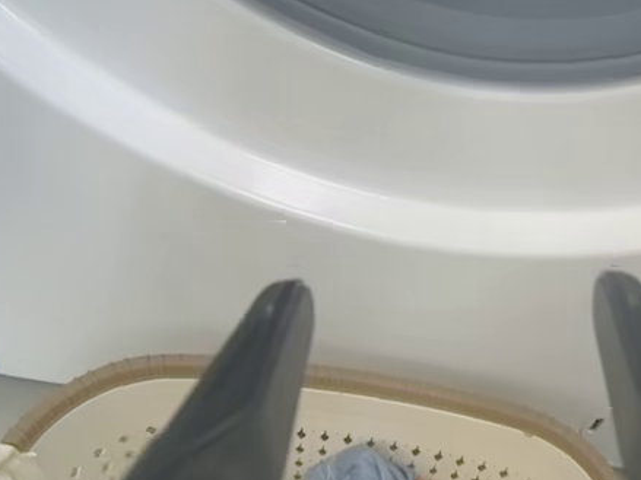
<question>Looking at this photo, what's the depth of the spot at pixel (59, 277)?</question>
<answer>14.6 inches</answer>
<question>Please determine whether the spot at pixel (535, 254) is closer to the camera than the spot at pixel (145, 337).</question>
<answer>yes</answer>
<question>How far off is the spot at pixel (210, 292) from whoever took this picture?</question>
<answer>14.3 inches</answer>
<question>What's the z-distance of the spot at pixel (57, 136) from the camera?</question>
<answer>11.5 inches</answer>
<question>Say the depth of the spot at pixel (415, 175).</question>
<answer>11.7 inches</answer>
